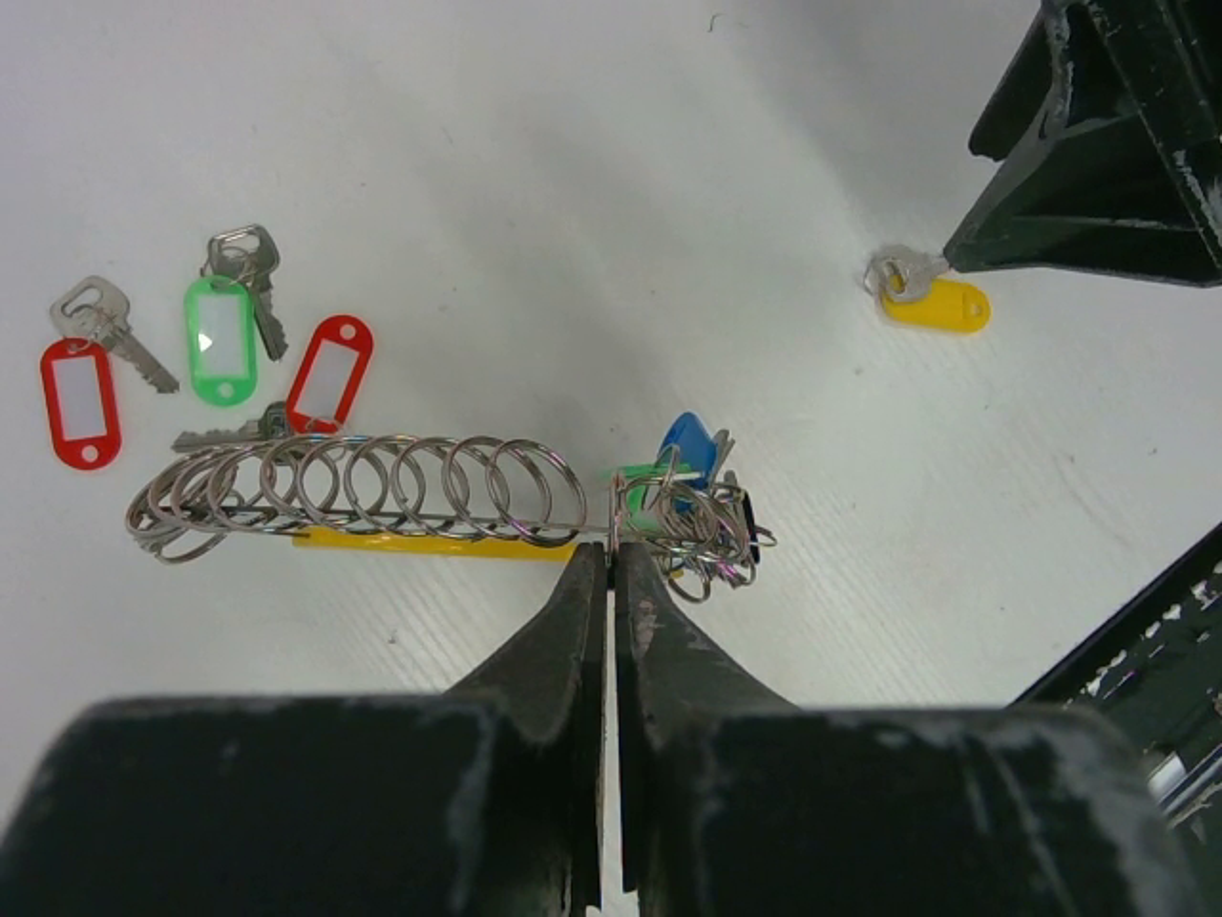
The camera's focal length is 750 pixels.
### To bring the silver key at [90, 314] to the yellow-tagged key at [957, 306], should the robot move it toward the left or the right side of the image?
Right.

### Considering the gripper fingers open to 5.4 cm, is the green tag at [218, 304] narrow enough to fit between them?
Yes.

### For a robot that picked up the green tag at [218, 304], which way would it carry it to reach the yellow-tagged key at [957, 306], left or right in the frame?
Right.

